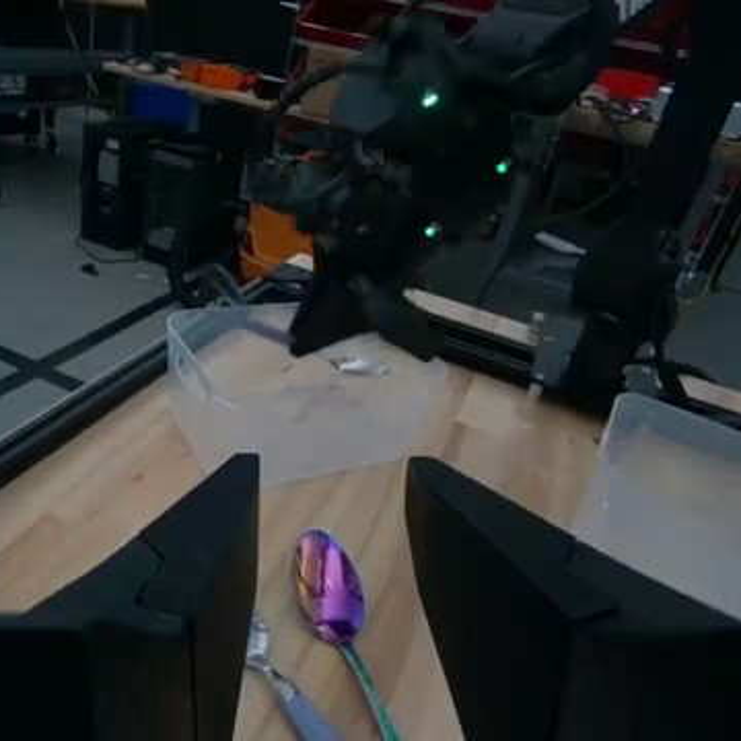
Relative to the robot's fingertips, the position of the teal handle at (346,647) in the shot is lower.
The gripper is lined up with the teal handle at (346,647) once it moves 2 cm to the right and 21 cm down.
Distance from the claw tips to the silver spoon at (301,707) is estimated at 26 cm.
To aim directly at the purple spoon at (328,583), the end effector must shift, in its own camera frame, down.
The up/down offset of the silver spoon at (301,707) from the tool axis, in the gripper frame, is 21 cm down.
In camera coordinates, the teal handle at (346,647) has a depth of 36 cm.
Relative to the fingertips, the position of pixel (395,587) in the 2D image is lower.
